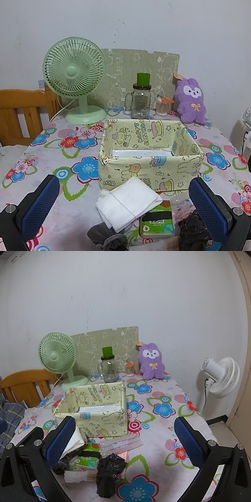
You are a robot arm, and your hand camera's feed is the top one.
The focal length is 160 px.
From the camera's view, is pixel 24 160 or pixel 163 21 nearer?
pixel 24 160

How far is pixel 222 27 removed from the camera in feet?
1.853

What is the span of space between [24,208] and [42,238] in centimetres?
20.8

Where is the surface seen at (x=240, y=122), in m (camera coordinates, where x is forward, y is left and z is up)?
(0.795, -0.732, 0.028)

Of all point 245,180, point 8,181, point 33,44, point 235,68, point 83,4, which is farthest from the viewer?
point 235,68

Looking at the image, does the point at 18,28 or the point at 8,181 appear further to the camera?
the point at 18,28

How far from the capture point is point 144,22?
0.577m

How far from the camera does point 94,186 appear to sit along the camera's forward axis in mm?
312

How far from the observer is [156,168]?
26.3 cm

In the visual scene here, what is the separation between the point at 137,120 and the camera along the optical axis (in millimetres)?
386

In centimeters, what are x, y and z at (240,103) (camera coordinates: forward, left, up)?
(74.4, -68.8, 13.8)

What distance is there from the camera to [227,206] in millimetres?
65

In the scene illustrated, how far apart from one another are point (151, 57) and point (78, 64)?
1.168 feet

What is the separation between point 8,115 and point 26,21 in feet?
1.730

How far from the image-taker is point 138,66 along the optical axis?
2.200 ft

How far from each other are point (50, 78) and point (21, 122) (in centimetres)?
47.0

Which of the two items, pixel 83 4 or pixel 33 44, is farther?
pixel 33 44

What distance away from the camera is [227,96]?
0.727 metres

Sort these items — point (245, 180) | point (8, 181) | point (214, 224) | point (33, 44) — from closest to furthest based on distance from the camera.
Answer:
point (214, 224) → point (8, 181) → point (245, 180) → point (33, 44)

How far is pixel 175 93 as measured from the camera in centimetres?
66.9

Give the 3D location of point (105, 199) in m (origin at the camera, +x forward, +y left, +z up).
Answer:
(0.227, 0.032, -0.117)

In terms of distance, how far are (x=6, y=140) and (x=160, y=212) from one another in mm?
988

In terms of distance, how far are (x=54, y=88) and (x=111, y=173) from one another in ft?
1.259
